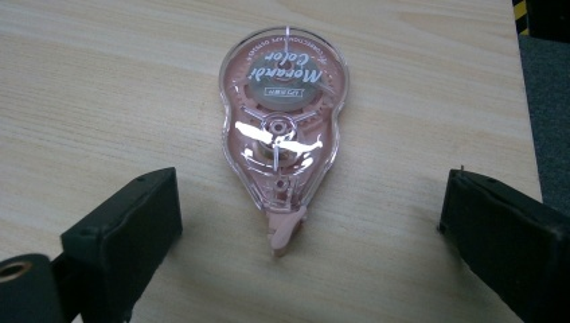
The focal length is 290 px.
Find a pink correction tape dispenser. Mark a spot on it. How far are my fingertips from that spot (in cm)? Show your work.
Where the fingertips would meet: at (307, 178), depth ~ 11.2 cm
Pink correction tape dispenser: at (284, 72), depth ~ 11.5 cm
Ahead = object depth - fingertip depth = 11.5 - 11.2 = 0.3 cm
Right of the fingertips ~ -0.9 cm
Down from the fingertips ~ -4.2 cm
Distance = sqrt(ahead**2 + right**2 + down**2) = sqrt(0.3**2 + (-0.9)**2 + (-4.2)**2) = 4.3 cm
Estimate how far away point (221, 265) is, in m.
0.095
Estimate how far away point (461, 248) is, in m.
0.080
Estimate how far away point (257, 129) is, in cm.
10.5
